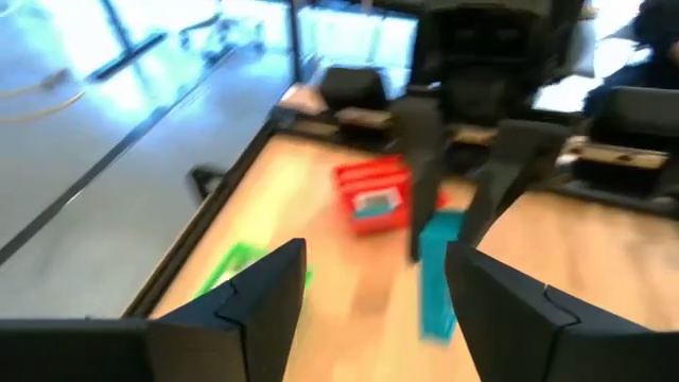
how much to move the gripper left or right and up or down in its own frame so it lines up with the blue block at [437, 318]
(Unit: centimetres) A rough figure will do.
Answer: The in-plane displacement from the gripper axis to the blue block at [437, 318] amounts to 4 cm right and 6 cm down.
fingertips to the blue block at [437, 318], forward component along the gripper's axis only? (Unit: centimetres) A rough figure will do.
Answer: For the fingertips to be even with the blue block at [437, 318], the arm must advance 4 cm.
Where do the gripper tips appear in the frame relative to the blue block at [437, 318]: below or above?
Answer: In the frame, the gripper tips are above the blue block at [437, 318].
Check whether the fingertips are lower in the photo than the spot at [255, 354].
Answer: No.
